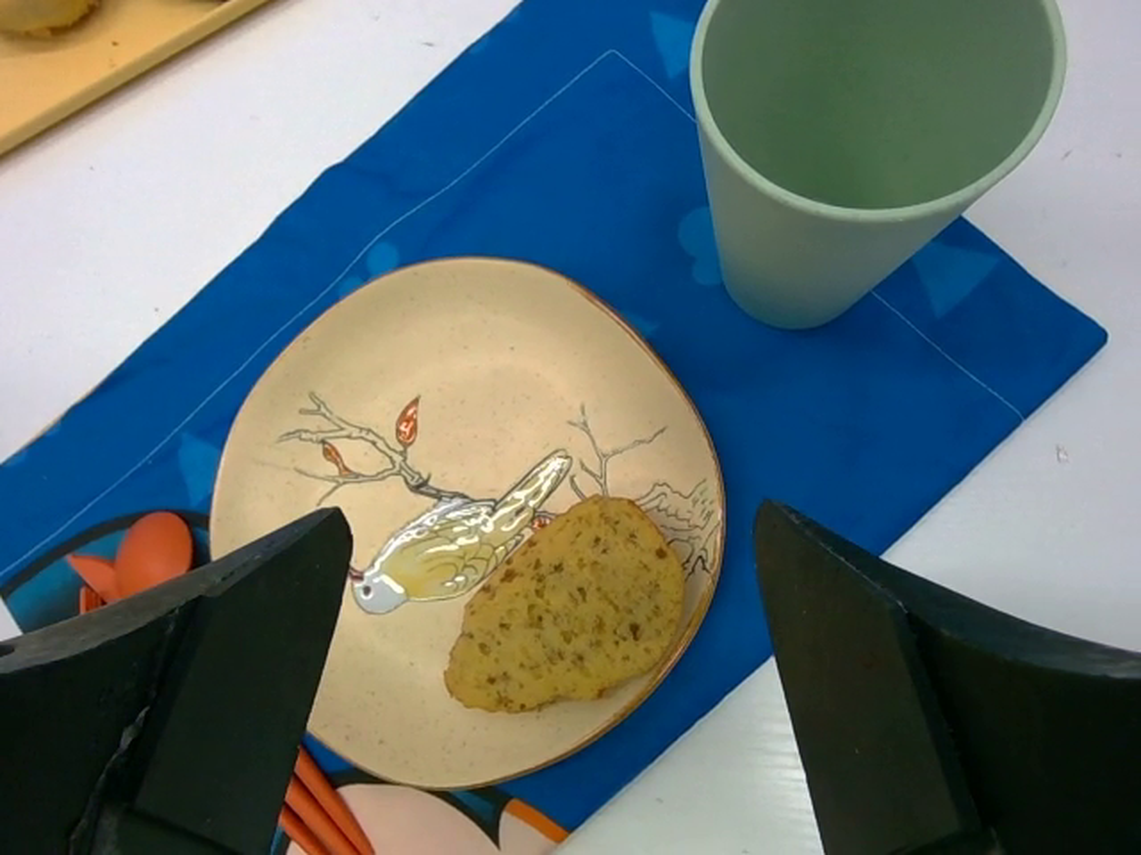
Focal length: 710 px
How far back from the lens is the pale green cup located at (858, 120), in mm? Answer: It's about 242 millimeters away.
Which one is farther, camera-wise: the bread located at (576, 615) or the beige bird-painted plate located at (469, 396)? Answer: My answer is the beige bird-painted plate.
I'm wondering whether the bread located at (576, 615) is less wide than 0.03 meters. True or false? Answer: False.
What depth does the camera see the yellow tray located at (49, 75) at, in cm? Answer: Roughly 36.6 centimeters from the viewpoint.
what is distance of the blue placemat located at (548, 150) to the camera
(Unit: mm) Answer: Around 313 millimeters.
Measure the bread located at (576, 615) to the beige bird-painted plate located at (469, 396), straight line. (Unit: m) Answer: Roughly 0.100 meters.
